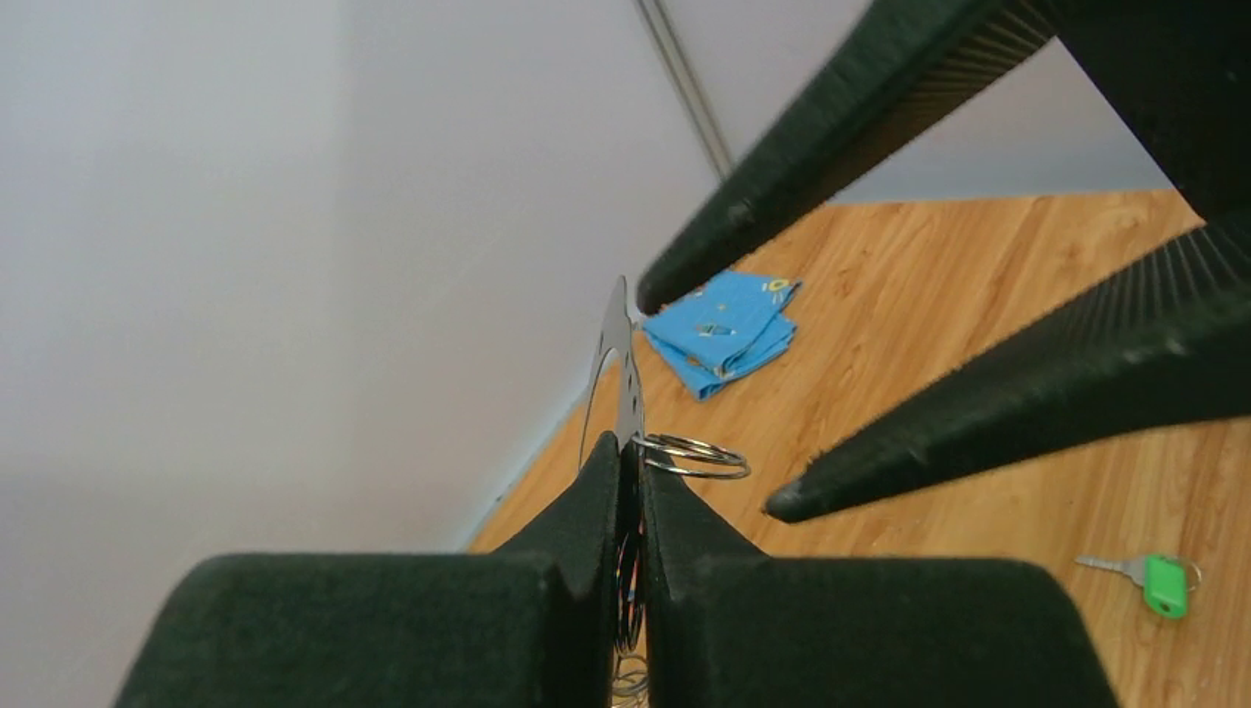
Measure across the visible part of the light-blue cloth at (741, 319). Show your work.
Actual size ≈ 19.3 cm
Opposite edges: (670, 364), (798, 284)
Size in the image = sqrt((798 - 670)^2 + (364 - 284)^2) = 151 px
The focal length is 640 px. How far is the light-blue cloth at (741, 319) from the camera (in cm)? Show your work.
Depth = focal length * actual size / size in the image = 640 * 19.3 / 151 = 81.8 cm
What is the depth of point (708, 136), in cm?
100.7
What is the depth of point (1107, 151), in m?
0.700
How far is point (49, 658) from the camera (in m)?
0.542
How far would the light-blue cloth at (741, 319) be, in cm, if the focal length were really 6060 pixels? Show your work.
Depth = focal length * actual size / size in the image = 6060 * 19.3 / 151 = 774.6 cm
